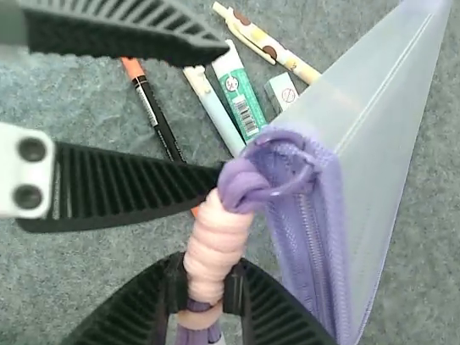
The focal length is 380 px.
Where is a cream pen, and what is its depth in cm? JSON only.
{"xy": [263, 43], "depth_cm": 27.8}
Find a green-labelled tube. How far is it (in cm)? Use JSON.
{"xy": [241, 89], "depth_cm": 26.5}
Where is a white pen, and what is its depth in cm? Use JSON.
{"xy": [212, 105], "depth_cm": 27.0}
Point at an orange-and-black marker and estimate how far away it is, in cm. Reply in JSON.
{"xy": [150, 102], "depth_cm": 26.2}
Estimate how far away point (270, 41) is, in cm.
27.8
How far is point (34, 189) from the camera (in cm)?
9.1
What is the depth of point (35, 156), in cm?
9.2
